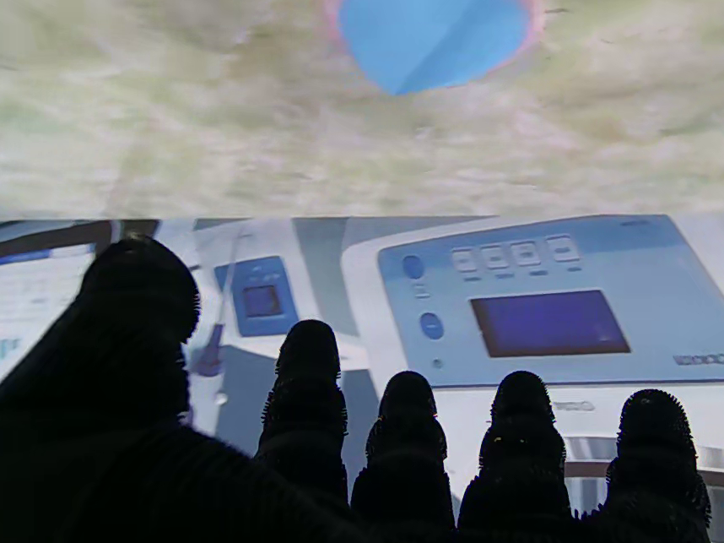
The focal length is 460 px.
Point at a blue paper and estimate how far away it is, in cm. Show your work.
Position in the image: (434, 29)
Edge pixels: (346, 41), (527, 10)
Span in the image = √((527 - 346)² + (41 - 10)²) = 184 px
Actual span ≈ 7.7 cm
Distance from the camera = focal length × actual span / span in the image = 460 × 7.7 / 184 = 19.2 cm
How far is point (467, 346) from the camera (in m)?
0.48
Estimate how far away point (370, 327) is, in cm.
51.2
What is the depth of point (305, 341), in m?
0.14
